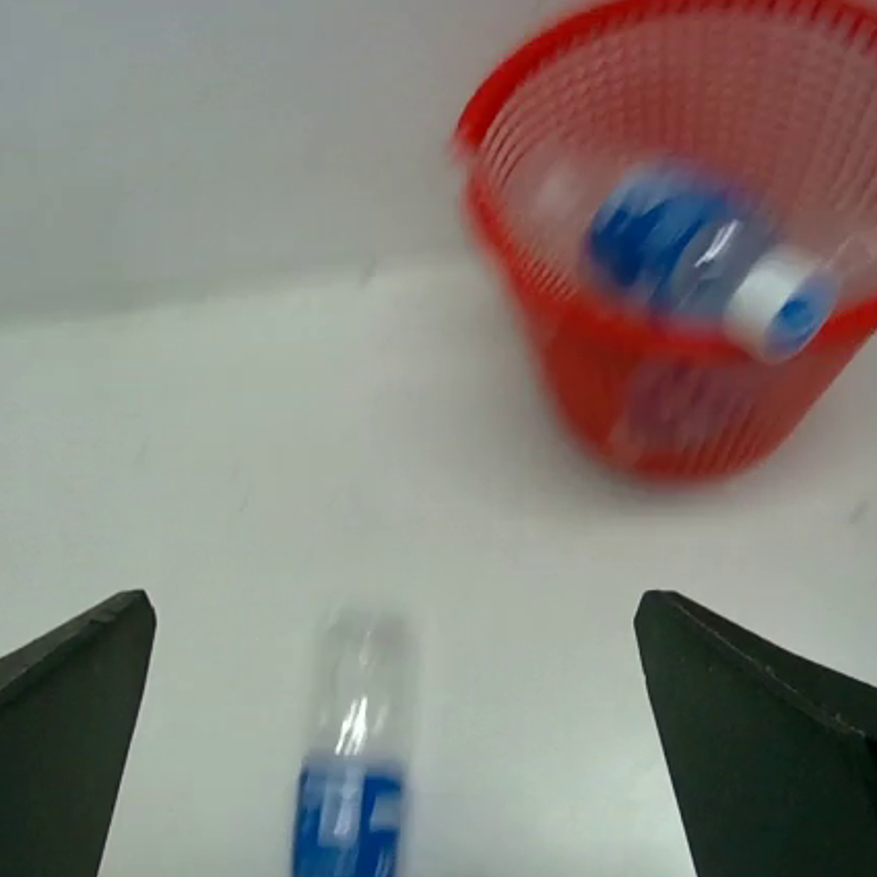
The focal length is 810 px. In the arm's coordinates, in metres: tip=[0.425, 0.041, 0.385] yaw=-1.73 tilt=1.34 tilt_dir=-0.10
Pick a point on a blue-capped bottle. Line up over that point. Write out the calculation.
Blue-capped bottle: pixel (677, 238)
Spot straight below the gripper: (555, 815)
Error right in the image ≈ 0.090 m
Error up in the image ≈ 0.206 m
Image right, in the arm's axes = (cos(yaw), sin(yaw)) = (cos(-1.73), sin(-1.73)) = (-0.159, -0.987)
Image up, in the arm's axes = (-sin(yaw), cos(yaw)) = (0.987, -0.159)
Move = error right × image right + error up × image up = 0.090 × (-0.159, -0.987) + 0.206 × (0.987, -0.159) = (0.189, -0.122) m
Target = tip + move = (0.425, 0.041) + (0.189, -0.122) = (0.614, -0.081) m
Distance to move = √(0.189² + (-0.122)²) = 0.225 m
Lined up before moving (within 0.02 m)? 0.225 ≥ 0.02, so no
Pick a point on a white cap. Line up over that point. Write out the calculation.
White cap: pixel (785, 300)
Spot straight below the gripper: (555, 815)
Error right in the image ≈ 0.125 m
Error up in the image ≈ 0.165 m
Image right, in the arm's axes = (cos(yaw), sin(yaw)) = (cos(-1.73), sin(-1.73)) = (-0.159, -0.987)
Image up, in the arm's axes = (-sin(yaw), cos(yaw)) = (0.987, -0.159)
Move = error right × image right + error up × image up = 0.125 × (-0.159, -0.987) + 0.165 × (0.987, -0.159) = (0.143, -0.150) m
Target = tip + move = (0.425, 0.041) + (0.143, -0.150) = (0.568, -0.109) m
Distance to move = √(0.143² + (-0.150)²) = 0.207 m
Lined up before moving (within 0.02 m)? 0.207 ≥ 0.02, so no
